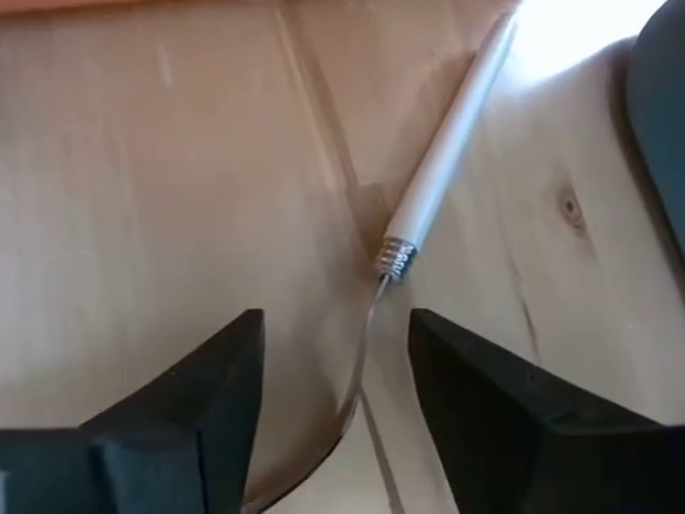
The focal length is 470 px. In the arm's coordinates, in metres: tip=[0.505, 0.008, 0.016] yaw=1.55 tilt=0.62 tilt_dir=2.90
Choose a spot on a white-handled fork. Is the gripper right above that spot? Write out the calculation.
White-handled fork: at (438, 157)
Spot straight below the gripper: (337, 336)
Offset right in the image ≈ 0.027 m
Offset up in the image ≈ 0.049 m
Image right, in the arm's axes = (cos(yaw), sin(yaw)) = (cos(1.55), sin(1.55)) = (0.021, 1.000)
Image up, in the arm's axes = (-sin(yaw), cos(yaw)) = (-1.000, 0.021)
Move = offset right × image right + offset up × image up = 0.027 × (0.021, 1.000) + 0.049 × (-1.000, 0.021) = (-0.048, 0.028) m
Goal = tip + move = (0.505, 0.008) + (-0.048, 0.028) = (0.457, 0.036) m
Length of the move = √((-0.048)² + 0.028²) = 0.056 m
Lined up (within 0.02 m)? 0.056 ≥ 0.02, so no
